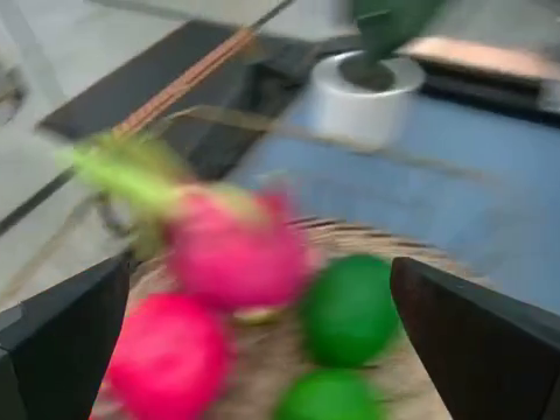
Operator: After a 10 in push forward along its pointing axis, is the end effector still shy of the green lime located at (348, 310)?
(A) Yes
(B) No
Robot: B
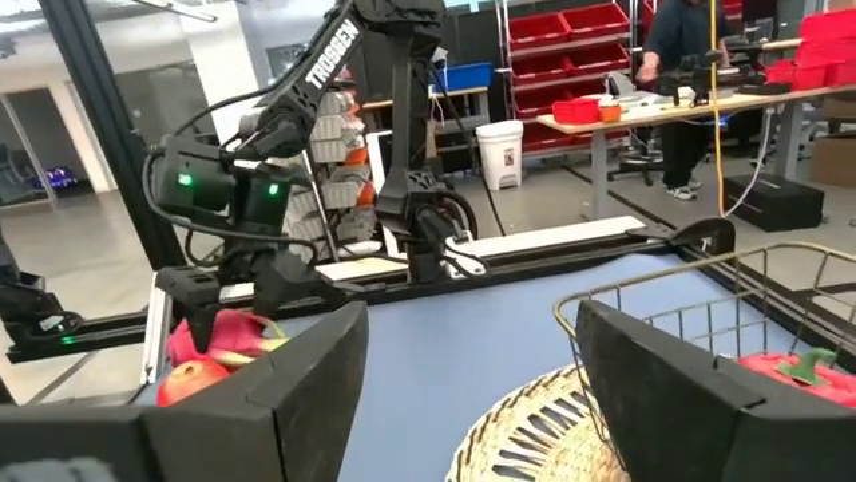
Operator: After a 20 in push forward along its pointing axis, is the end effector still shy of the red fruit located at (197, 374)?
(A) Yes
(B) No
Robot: B
